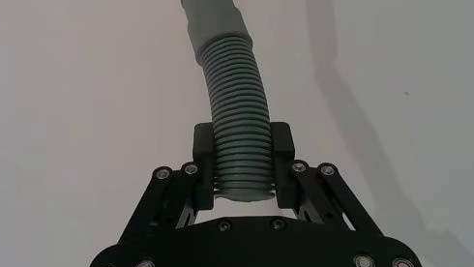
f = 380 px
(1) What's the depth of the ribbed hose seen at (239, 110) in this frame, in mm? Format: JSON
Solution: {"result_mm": 164}
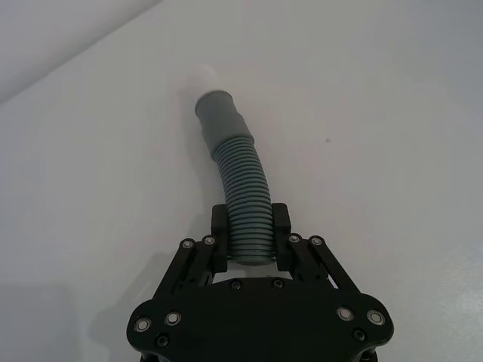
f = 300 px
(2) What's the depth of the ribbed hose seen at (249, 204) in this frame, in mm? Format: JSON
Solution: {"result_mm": 163}
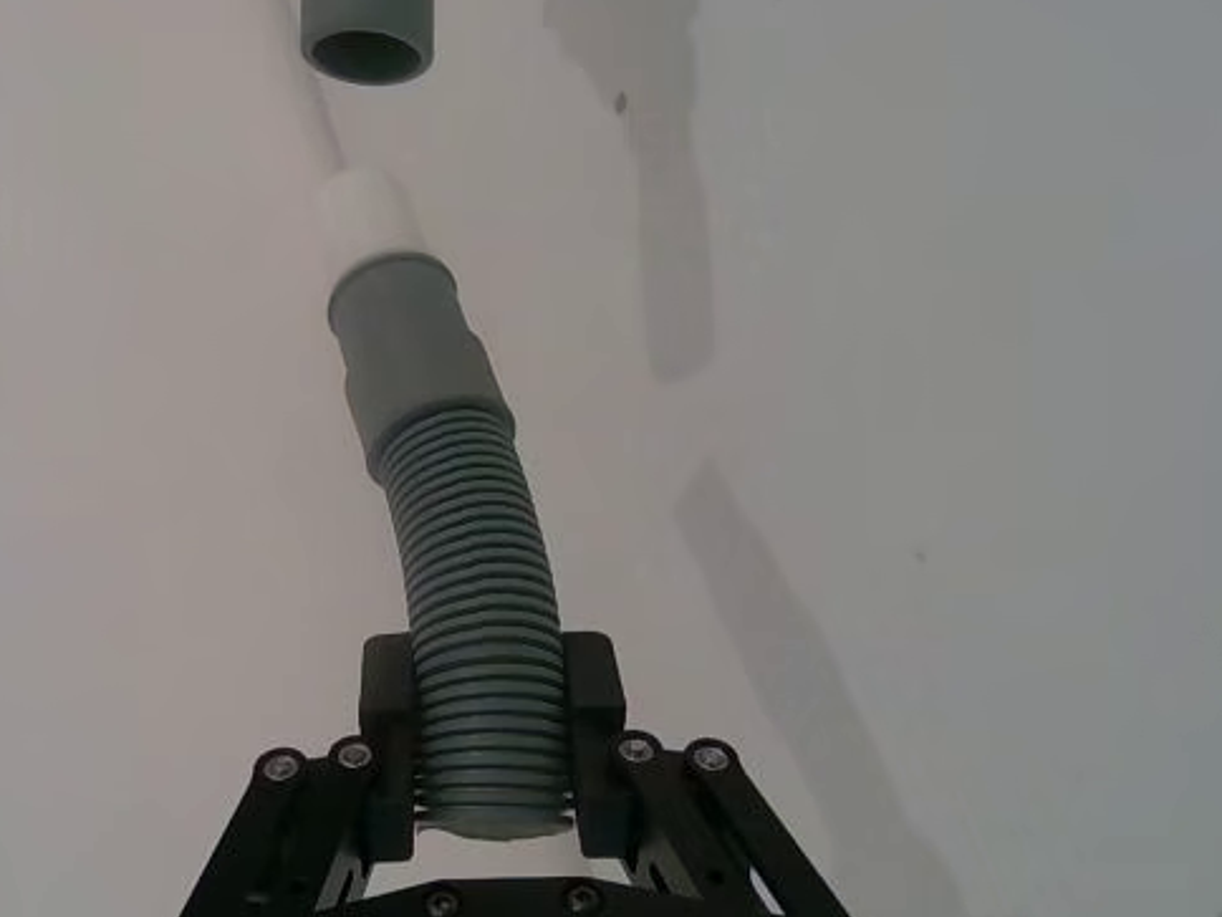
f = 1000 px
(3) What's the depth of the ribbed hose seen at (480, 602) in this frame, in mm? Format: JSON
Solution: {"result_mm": 162}
